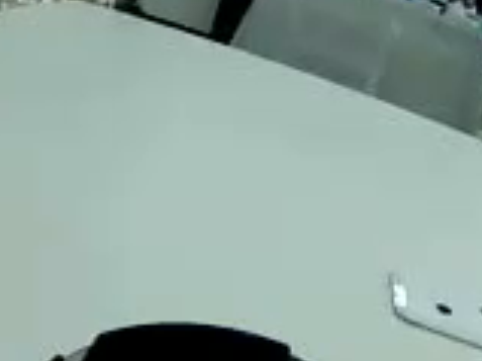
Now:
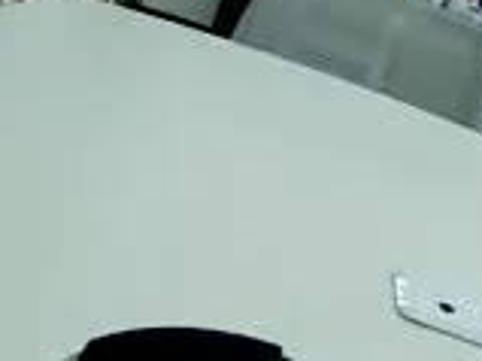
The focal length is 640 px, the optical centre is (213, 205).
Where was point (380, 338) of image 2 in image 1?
[380, 339]
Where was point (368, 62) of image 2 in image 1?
[365, 68]
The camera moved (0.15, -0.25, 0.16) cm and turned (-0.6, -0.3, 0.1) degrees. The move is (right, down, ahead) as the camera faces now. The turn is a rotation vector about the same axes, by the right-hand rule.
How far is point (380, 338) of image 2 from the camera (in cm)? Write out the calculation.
In image 1: (380, 339)
Lens distortion: too large to triangulate
Depth by eye ≈ 29.0 cm
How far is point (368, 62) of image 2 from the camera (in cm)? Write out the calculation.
In image 1: (365, 68)
Lens distortion: too large to triangulate
Depth by eye ≈ 104.2 cm
